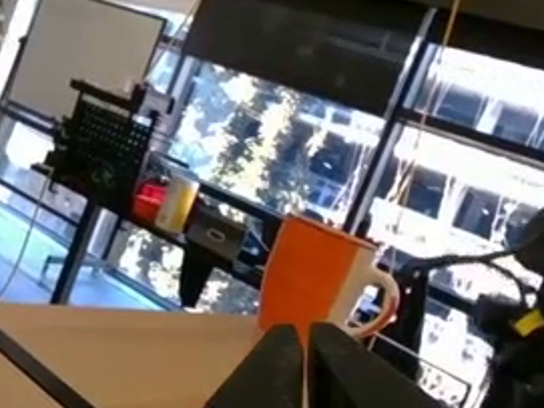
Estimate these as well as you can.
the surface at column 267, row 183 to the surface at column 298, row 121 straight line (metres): 0.36
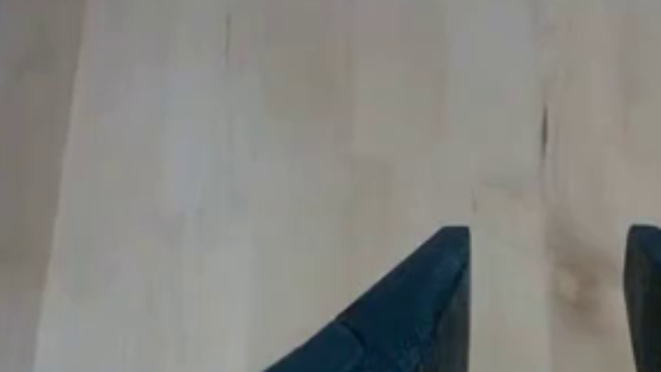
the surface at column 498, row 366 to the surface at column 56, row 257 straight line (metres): 0.21
